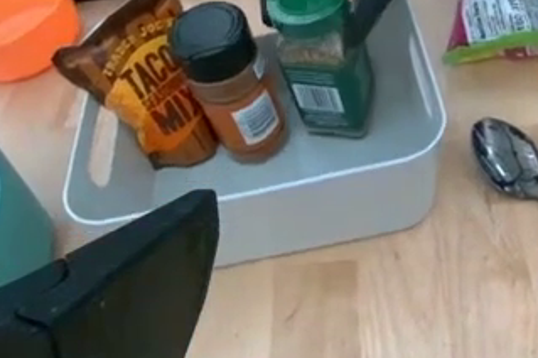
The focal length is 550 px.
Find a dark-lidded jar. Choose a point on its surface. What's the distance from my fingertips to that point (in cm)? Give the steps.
Where the fingertips would meet: pixel (402, 205), depth ~ 11.0 cm
Dark-lidded jar: pixel (231, 78), depth ~ 29.6 cm
Forward = object depth - fingertip depth = 29.6 - 11.0 = 18.6 cm
Right of the fingertips ~ -7.5 cm
Down from the fingertips ~ -3.6 cm
Straight-line distance = sqrt(forward**2 + right**2 + down**2) = sqrt(18.6**2 + (-7.5)**2 + (-3.6)**2) = 20.4 cm
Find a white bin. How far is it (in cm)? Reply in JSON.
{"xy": [316, 213], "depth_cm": 28.4}
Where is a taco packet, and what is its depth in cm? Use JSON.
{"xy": [147, 71], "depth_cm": 30.7}
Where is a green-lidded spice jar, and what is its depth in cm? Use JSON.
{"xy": [316, 53], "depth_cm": 29.8}
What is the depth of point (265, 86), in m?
0.32
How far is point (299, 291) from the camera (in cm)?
30.4
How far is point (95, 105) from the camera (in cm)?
31.4
